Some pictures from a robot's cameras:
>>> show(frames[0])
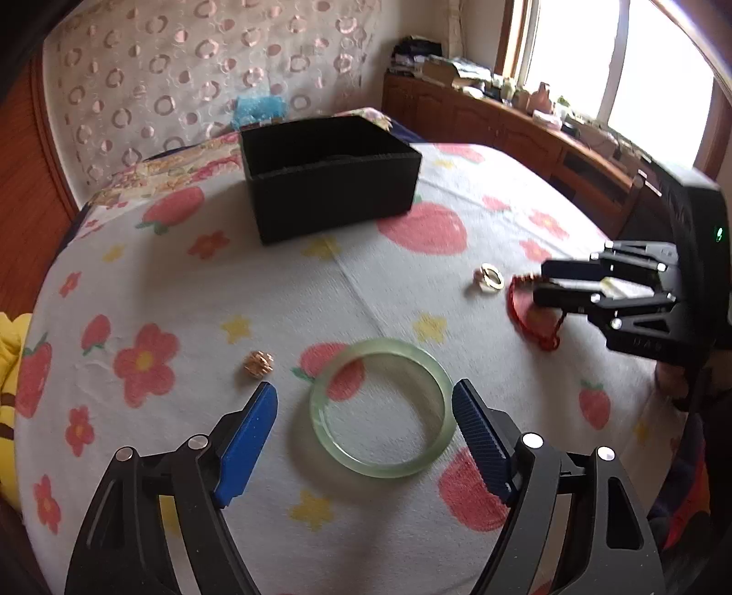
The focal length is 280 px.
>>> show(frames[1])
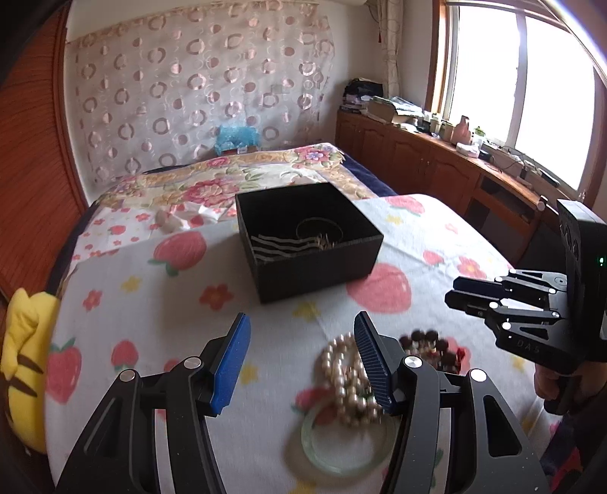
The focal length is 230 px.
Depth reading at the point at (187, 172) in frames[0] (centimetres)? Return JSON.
{"result_cm": 84.9}

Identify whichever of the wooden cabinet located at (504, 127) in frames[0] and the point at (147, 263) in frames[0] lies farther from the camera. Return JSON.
{"result": "wooden cabinet located at (504, 127) in frames[0]"}

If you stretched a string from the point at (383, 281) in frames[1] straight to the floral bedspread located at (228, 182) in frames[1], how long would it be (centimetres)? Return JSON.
{"result_cm": 98.7}

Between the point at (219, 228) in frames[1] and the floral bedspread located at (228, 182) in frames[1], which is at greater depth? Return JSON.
{"result": "floral bedspread located at (228, 182) in frames[1]"}

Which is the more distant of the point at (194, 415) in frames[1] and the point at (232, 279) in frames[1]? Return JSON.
{"result": "point at (232, 279) in frames[1]"}

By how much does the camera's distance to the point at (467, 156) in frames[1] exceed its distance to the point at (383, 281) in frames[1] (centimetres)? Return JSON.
{"result_cm": 77.8}

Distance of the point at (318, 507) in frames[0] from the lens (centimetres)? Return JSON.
{"result_cm": 10.1}

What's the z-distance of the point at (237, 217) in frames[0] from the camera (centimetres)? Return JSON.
{"result_cm": 21.5}

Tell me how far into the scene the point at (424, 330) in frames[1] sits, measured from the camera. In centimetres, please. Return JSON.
{"result_cm": 20.6}

